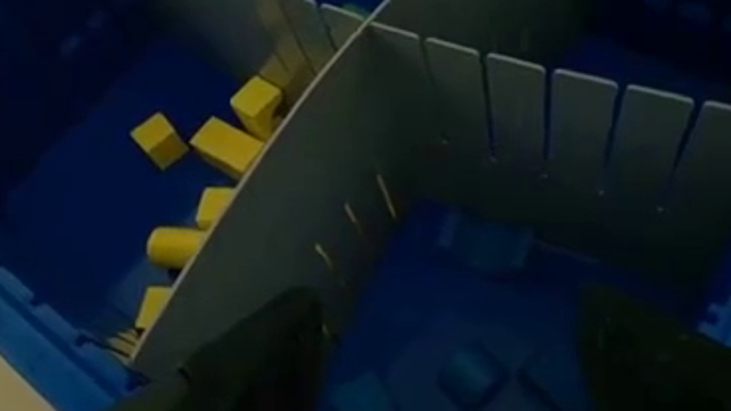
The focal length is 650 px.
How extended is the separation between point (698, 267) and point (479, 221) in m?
0.142

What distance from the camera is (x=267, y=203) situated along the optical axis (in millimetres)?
312

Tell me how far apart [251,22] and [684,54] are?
12.26 inches

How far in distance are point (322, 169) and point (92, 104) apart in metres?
0.339

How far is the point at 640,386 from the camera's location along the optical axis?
0.083 metres

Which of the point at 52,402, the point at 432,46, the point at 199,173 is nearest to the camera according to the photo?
the point at 52,402

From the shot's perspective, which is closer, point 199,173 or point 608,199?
point 608,199

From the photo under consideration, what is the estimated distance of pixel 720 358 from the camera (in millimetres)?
75

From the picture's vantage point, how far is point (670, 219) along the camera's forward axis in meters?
0.337

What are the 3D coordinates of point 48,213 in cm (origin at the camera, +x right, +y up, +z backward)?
(-26.4, -0.7, -54.7)

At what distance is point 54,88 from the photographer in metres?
0.559

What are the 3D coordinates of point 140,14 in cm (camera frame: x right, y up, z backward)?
(-20.5, 17.4, -59.4)

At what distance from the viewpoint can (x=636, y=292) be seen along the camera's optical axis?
400 millimetres

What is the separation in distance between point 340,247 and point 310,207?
0.054 metres

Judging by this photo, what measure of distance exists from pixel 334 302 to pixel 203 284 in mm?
138

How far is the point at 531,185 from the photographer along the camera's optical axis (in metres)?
0.381

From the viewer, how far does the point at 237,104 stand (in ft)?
1.624

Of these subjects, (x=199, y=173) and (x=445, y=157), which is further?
(x=199, y=173)

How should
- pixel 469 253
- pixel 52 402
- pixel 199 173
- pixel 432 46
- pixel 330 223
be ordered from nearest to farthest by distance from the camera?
pixel 52 402
pixel 432 46
pixel 330 223
pixel 469 253
pixel 199 173

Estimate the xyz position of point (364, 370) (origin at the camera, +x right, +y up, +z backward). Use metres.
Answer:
(0.000, -0.108, -0.422)

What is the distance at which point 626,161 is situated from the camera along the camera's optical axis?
1.037 feet

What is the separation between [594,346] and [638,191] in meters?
0.260

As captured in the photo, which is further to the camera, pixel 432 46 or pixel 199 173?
pixel 199 173
